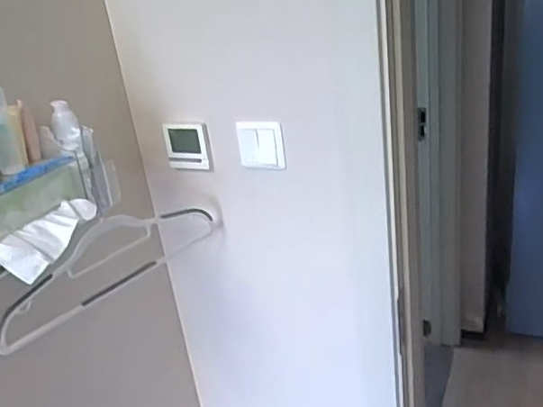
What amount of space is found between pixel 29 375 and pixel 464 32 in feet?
5.40

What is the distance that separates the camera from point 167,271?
3.971 feet

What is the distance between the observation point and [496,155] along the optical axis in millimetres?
2515

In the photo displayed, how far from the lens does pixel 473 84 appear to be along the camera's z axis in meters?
1.99

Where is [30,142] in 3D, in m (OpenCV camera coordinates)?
(-0.345, -0.087, 0.829)

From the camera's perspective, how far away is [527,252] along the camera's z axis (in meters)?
2.37

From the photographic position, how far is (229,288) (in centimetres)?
118.2

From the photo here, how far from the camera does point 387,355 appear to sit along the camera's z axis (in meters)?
1.06

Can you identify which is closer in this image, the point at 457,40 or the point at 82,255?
the point at 82,255

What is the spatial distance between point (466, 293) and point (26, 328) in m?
1.95

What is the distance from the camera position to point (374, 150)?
2.961ft

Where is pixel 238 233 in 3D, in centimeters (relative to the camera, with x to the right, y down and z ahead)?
(-6.4, 5.8, 110.6)

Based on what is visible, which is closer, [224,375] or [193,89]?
[193,89]

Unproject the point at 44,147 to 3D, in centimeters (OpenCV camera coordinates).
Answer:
(-33.6, -8.3, 85.9)

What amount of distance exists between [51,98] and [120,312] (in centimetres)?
47.4

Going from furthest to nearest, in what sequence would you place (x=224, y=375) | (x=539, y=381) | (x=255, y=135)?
(x=539, y=381) > (x=224, y=375) > (x=255, y=135)

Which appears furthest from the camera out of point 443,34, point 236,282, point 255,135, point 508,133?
point 508,133

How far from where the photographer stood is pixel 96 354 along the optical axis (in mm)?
1144

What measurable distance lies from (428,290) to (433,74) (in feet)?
3.03

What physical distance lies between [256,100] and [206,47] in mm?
123

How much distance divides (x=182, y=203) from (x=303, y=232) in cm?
24.9

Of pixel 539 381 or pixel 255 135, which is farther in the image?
pixel 539 381

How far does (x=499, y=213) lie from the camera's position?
97.09 inches
